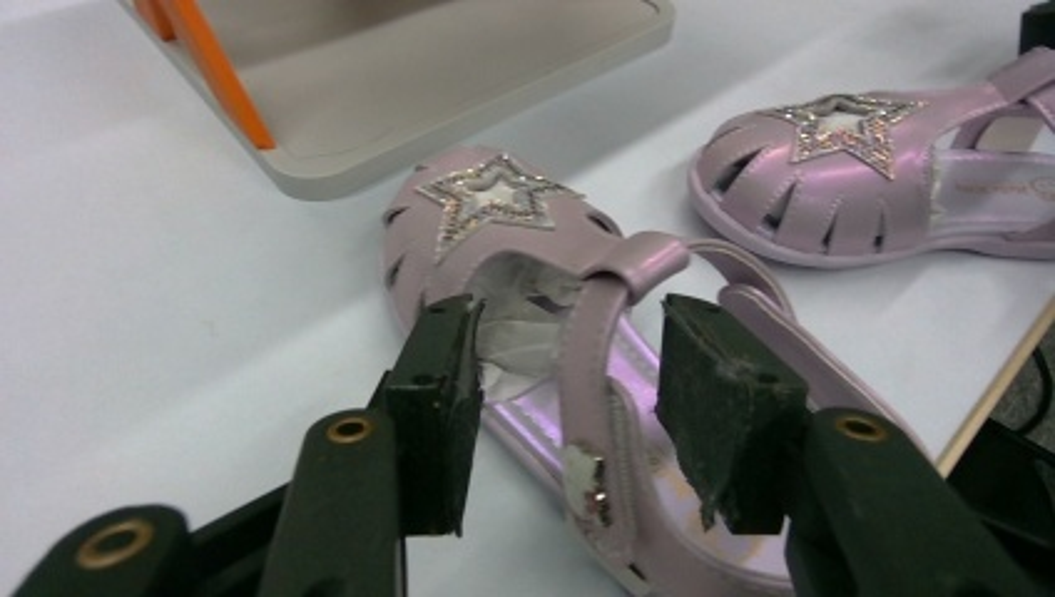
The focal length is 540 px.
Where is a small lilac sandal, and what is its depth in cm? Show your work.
Pixel: (832, 185)
Opposite edges: (871, 93), (878, 260)
Span in the image = sqrt((878 - 871)^2 + (260 - 93)^2) = 167 px
Real span ≈ 5.9 cm
Distance = focal length * real span / span in the image = 540 * 5.9 / 167 = 19.1 cm
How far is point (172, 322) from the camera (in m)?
0.181
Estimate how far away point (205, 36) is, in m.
0.200
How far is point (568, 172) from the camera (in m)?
0.235
